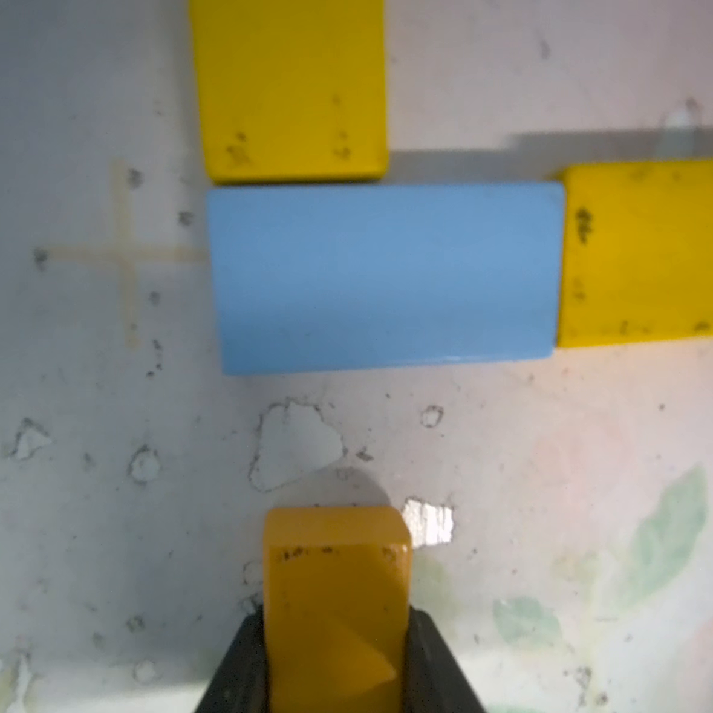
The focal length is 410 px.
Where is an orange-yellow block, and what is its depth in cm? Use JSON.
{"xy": [337, 553], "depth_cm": 7.5}
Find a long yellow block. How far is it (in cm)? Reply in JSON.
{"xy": [289, 58], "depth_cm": 6.0}
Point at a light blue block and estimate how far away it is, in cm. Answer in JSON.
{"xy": [361, 276], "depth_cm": 6.7}
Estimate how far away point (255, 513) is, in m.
0.088
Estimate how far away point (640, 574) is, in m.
0.101
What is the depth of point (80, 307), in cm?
7.7
